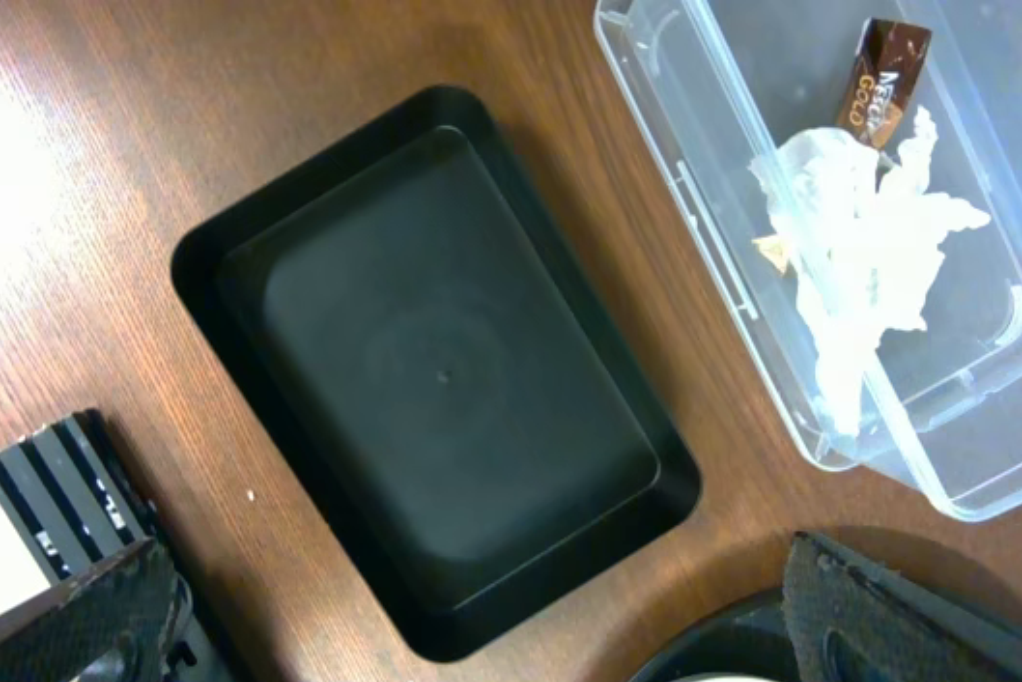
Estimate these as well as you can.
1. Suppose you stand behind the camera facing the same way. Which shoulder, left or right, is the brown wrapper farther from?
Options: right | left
left
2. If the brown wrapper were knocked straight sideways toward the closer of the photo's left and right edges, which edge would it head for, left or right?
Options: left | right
right
